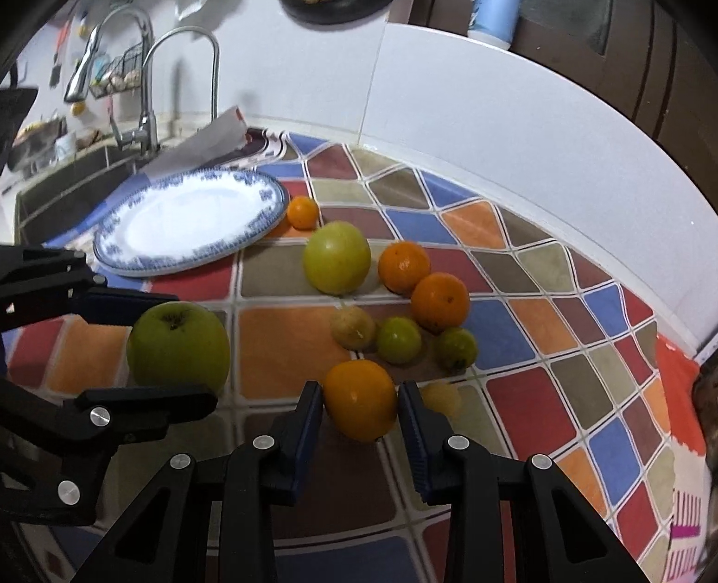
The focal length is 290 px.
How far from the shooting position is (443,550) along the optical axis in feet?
0.307

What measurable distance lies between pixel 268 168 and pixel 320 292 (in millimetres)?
271

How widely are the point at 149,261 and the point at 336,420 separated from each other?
196 mm

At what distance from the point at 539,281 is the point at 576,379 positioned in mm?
138

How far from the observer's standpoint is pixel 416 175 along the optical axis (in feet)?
1.154

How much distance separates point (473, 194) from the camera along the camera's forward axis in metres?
0.335

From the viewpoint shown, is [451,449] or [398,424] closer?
[451,449]

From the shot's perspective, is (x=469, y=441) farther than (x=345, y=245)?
No

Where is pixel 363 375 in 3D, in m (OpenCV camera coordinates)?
(0.002, 0.035, 0.116)

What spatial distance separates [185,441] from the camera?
11.3 cm

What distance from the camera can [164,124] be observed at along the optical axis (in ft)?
1.709

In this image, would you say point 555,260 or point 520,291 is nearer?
point 520,291

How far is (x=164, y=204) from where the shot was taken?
10.53 inches

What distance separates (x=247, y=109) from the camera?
1.411ft

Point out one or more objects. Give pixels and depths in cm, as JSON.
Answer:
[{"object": "small pale yellow fruit", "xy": [444, 398], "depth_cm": 13.9}, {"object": "small orange", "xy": [302, 211], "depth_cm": 25.5}, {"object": "yellow-orange fruit", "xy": [360, 398], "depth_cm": 11.0}]

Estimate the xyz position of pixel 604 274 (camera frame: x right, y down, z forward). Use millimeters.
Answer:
(334, -30, 283)

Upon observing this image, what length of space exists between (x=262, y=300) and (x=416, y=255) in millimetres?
116

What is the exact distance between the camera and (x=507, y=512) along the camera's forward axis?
108 mm
